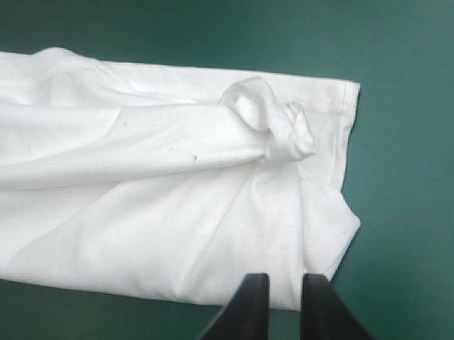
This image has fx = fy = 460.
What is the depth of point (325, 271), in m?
0.254
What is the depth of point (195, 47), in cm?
31.0
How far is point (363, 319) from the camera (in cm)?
25.3
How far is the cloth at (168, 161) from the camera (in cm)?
29.8
